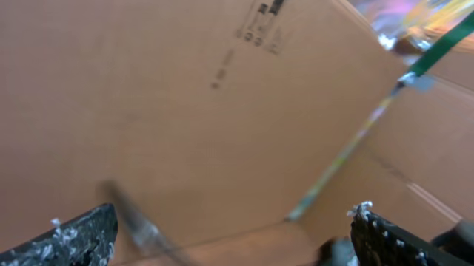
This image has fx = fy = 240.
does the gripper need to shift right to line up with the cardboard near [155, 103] nope
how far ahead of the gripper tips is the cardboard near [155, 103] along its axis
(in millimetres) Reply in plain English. The cardboard near [155, 103] lies ahead of the gripper tips, along the gripper axis, by 316 mm.
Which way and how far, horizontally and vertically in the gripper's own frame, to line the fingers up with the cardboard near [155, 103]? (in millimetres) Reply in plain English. The in-plane displacement from the gripper axis to the cardboard near [155, 103] amounts to 138 mm to the left and 61 mm down.
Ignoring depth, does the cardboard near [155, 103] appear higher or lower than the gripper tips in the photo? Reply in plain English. The cardboard near [155, 103] is higher in the photo.
